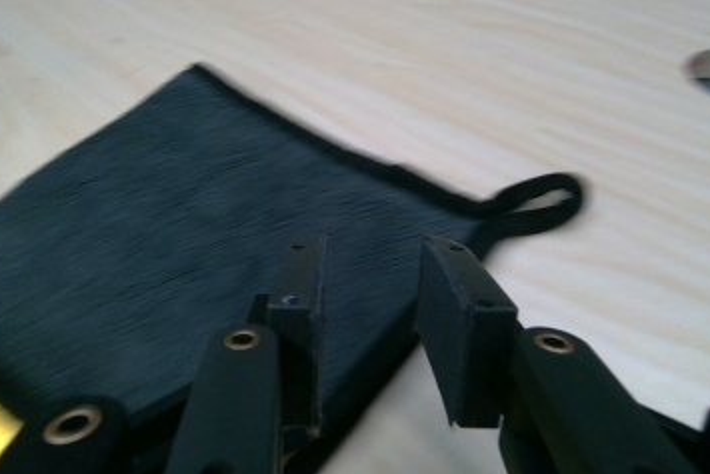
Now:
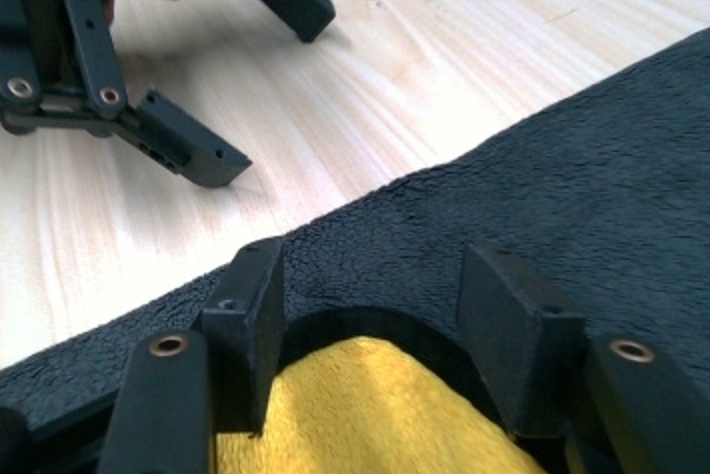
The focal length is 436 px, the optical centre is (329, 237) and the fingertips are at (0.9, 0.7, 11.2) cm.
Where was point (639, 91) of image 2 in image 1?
[133, 122]
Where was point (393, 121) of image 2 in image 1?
out of view
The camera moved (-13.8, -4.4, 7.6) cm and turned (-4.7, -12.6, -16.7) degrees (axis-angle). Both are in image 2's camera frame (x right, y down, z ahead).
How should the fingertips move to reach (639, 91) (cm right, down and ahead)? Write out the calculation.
Match in image 1: (133, 122)
Lens distortion: small
Without the rotation = (133, 122) rotated by (4.7, 12.6, 16.7) degrees = (278, 55)
Shift in x = 278 − 639 = -361 px
Pixels from centre = 278 − 329 = -51 px
Depth = (focal length × move right − pixels from centre × move ahead) / shift = (436 × (-13.8) − (-51) × 7.6) / (-361) = (-6016.8 − (-387.6)) / (-361) = -5629.2 / (-361) = 15.6 cm
Right of the camera = (x − centre x) × depth / focal length = (639 − 329) × 15.6 / 436 = 11.1 cm
Down from the camera = (y − centre y) × depth / focal length = (91 − 237) × 15.6 / 436 = -5.2 cm
From the fingertips = (right, down, depth) − fingertips = (11.1, -5.2, 15.6) − (0.9, 0.7, 11.2) = (10.2, -5.9, 4.4) cm
Would the fingertips close on that exact spot? no
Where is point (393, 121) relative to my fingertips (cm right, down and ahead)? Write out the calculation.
Match in image 1: out of view, so can't triangulate
Estimated depth ≈ 17.8 cm
Right of the camera = (x − centre x) × depth / focal length = (393 − 329) × 17.8 / 436 = 2.6 cm
Down from the camera = (y − centre y) × depth / focal length = (121 − 237) × 17.8 / 436 = -4.7 cm
From the fingertips = (right, down, depth) − fingertips = (2.6, -4.7, 17.8) − (0.9, 0.7, 11.2) = (1.7, -5.4, 6.6) cm
Would the fingertips close on that exact spot? no
